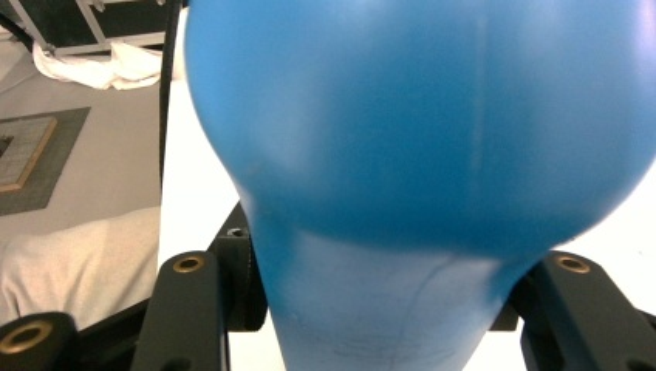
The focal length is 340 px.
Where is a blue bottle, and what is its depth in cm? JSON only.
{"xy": [430, 127], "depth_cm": 4.0}
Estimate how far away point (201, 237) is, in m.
0.215
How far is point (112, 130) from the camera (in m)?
1.304
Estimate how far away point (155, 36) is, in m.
1.529
